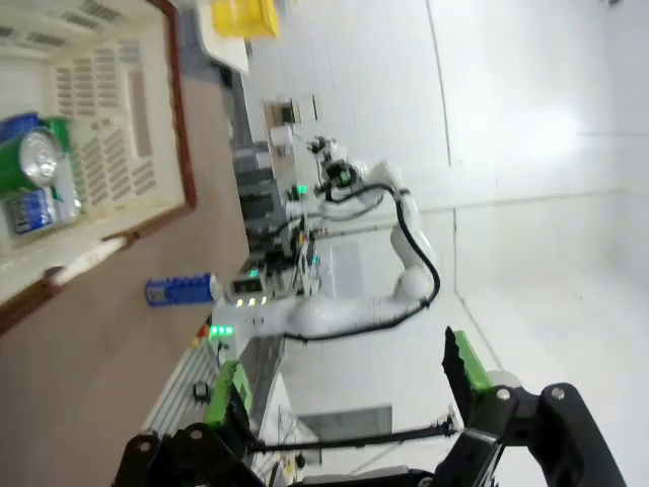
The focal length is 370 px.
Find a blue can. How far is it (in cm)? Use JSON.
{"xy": [181, 291], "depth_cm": 59.2}
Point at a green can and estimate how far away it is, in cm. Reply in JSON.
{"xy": [40, 158], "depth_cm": 22.7}
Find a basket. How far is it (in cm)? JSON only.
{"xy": [122, 132], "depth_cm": 37.0}
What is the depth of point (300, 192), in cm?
338.4
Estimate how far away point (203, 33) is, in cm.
96.3
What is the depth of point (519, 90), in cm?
373.7
